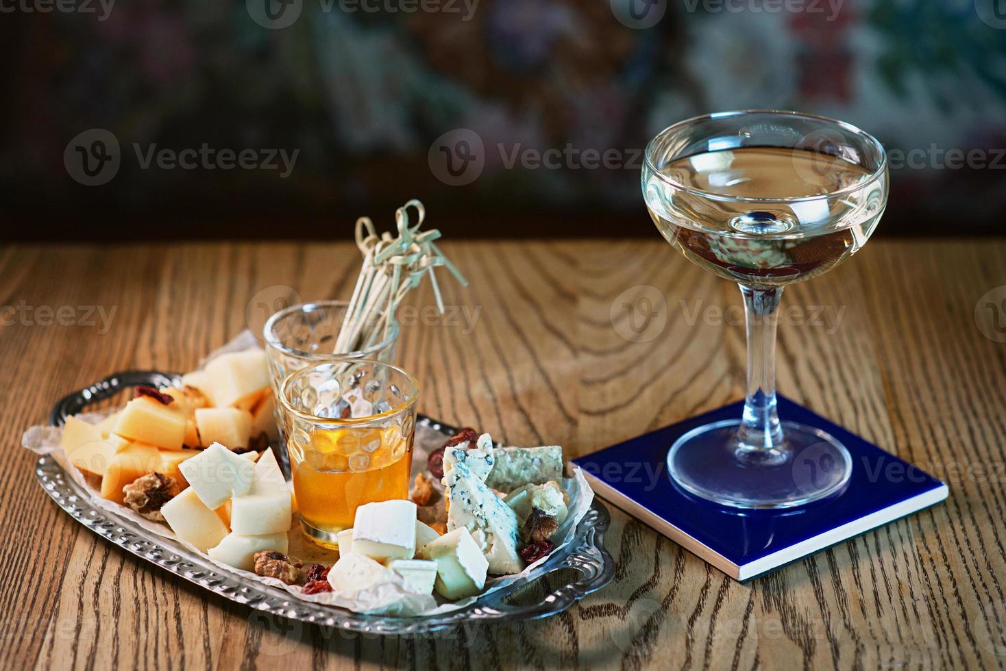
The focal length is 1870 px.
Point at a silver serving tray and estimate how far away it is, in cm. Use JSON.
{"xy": [277, 600], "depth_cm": 75.7}
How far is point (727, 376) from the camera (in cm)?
99.3
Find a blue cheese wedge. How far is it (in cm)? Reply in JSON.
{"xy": [483, 520], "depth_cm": 78.1}
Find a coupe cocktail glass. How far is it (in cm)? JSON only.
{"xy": [763, 246], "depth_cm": 79.1}
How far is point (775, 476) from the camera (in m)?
0.852
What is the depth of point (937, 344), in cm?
103.2
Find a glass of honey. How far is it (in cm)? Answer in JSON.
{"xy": [346, 439], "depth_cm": 79.6}
